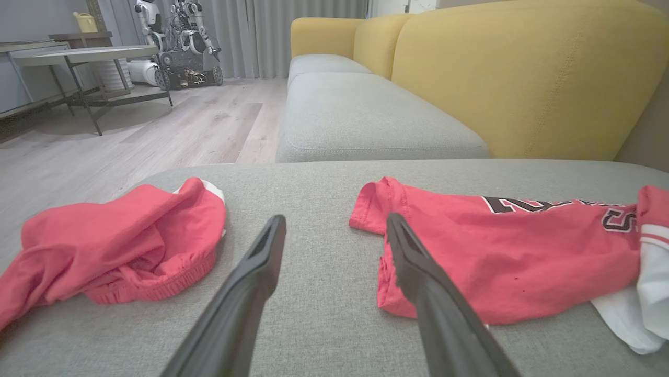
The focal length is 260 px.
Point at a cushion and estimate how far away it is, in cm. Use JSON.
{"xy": [356, 118], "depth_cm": 69.7}
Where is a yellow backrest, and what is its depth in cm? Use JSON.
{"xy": [540, 68], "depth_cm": 56.0}
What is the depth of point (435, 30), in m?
1.019
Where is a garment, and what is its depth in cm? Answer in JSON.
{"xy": [124, 250], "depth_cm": 20.2}
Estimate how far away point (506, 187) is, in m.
0.369
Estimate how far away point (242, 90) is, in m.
2.735
